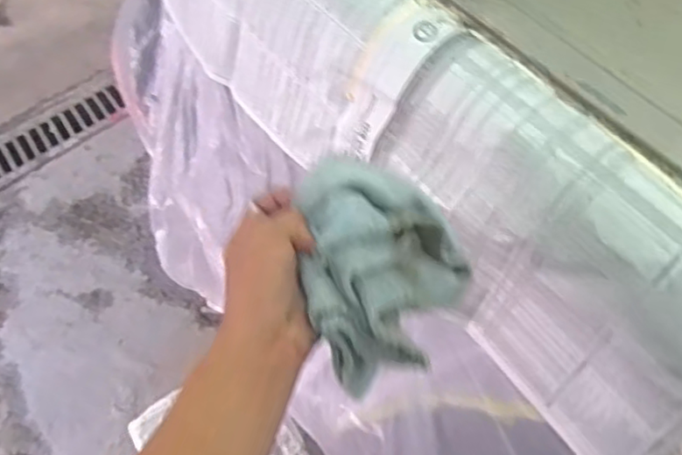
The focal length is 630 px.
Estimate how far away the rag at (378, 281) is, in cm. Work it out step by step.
Endpoints: (357, 158), (357, 398)
Physical span ~ 18.1 cm
Apparent span = 398 - 158 = 240 px
Depth = focal length * physical span / apparent span = 630 * 18.1 / 240 = 47.5 cm
